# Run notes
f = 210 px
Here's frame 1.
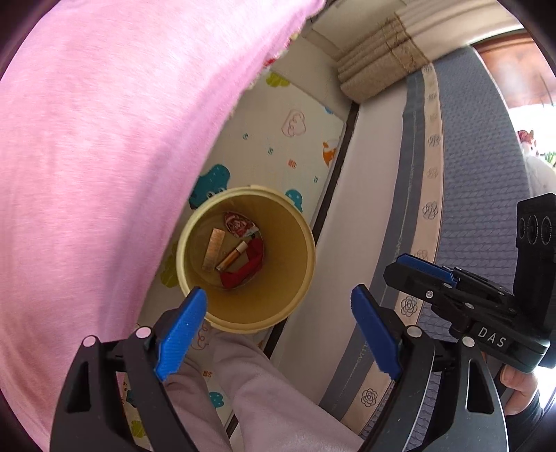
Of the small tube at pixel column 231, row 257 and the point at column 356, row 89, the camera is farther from the point at column 356, row 89.
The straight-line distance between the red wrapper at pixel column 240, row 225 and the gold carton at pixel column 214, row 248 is 110 mm.
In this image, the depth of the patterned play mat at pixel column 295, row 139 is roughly 770 mm.
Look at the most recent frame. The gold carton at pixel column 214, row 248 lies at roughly 619 mm from the camera.
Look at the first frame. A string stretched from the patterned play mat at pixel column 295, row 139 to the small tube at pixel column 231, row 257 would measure 502 mm.
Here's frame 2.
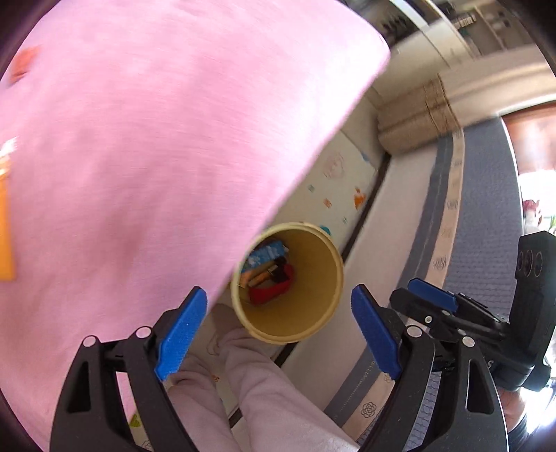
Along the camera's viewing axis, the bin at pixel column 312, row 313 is 553 mm out.
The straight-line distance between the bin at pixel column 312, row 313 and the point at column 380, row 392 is 285 mm.
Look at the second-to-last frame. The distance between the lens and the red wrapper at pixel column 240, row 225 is 657 mm.
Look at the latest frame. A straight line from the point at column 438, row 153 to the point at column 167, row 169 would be 915 mm long.
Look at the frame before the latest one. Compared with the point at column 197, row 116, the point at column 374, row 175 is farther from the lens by 418 mm.
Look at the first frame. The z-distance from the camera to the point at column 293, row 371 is 528 mm.
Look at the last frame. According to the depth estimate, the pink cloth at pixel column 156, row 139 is 151 mm from the camera.
